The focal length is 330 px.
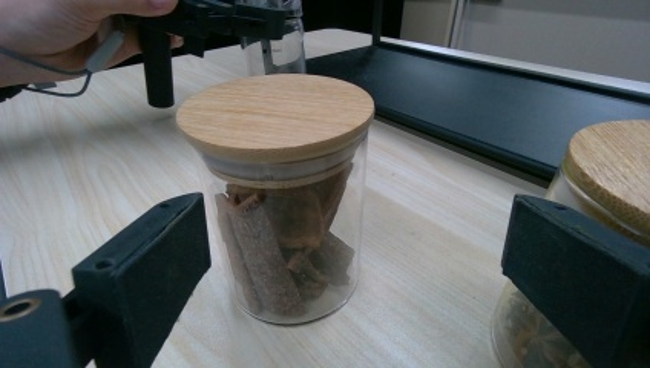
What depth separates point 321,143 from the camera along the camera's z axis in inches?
3.75

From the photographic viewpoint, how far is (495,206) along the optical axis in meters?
0.207

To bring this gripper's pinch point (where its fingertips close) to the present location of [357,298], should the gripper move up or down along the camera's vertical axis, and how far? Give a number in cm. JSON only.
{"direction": "down", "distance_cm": 4.6}

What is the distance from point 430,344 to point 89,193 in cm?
22.9

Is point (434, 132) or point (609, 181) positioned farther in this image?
point (434, 132)

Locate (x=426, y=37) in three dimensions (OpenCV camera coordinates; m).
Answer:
(0.545, -0.782, 1.767)

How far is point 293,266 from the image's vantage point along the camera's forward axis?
122 millimetres

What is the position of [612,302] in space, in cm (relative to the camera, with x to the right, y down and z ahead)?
(5.3, 2.2, 6.1)

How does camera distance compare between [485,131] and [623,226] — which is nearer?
[623,226]

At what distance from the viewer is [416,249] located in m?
0.178

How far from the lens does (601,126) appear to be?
0.104m

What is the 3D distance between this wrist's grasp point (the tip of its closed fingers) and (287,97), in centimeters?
4.6

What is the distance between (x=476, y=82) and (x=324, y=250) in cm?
32.9

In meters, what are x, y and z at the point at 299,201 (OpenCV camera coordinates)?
(-0.008, 0.006, 0.106)

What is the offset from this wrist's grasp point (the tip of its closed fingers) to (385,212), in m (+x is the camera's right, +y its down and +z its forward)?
(0.029, 0.011, 0.092)

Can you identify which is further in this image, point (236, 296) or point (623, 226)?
point (236, 296)

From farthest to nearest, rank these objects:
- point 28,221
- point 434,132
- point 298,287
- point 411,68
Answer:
point 411,68 → point 434,132 → point 28,221 → point 298,287

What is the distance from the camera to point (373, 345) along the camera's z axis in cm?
13.5

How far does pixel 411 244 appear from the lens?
0.181 metres

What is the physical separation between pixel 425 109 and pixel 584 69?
1.464 m

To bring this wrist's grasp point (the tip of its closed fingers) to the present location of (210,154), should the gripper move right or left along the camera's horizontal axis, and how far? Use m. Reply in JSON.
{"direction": "left", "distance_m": 0.042}

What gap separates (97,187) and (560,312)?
0.265m

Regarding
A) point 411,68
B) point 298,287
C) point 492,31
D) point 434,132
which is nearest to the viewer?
point 298,287

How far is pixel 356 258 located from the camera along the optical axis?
0.146 m

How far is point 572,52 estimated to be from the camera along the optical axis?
1.349 metres

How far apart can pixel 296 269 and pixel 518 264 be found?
72mm

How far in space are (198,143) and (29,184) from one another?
0.221 meters
